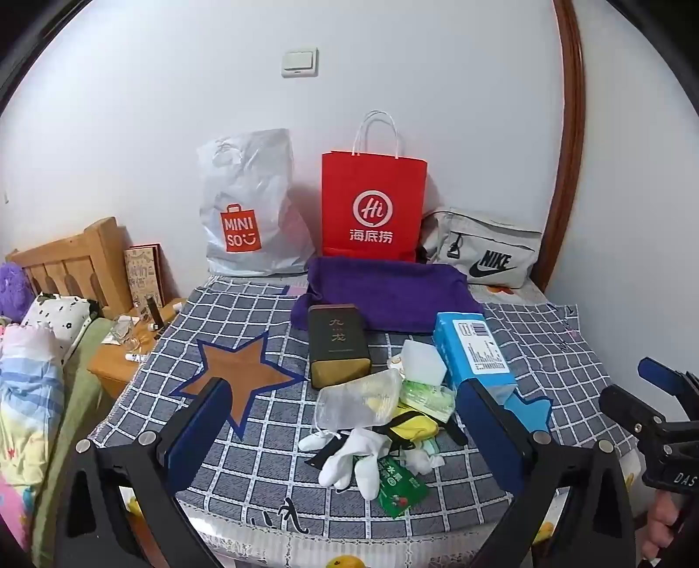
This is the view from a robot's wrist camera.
Prompt: Okay, how far behind the white glove seen at x=349, y=454 does the white sponge block seen at x=421, y=360 sit?
Response: 9.8 cm.

Prompt: The purple towel seen at x=384, y=292 or the checked cloth seen at x=271, y=472: which one is nearer the camera?
Response: Closer: the checked cloth

Prompt: In terms of distance from the camera, does the dark tin seen at x=336, y=345 exceed the green sachet seen at x=399, y=487?
Response: Yep.

Prompt: Measure the point at x=330, y=105 to the red paper bag seen at x=373, y=205, straight line.
Response: Estimated: 28.7 cm.

Prompt: distance from camera to the white MINISO bag seen at x=253, y=209?
Response: I'd say 47.6 cm.

Prompt: What's the z-distance of the yellow pouch seen at x=410, y=426 from the camera?
Response: Around 27.1 cm.

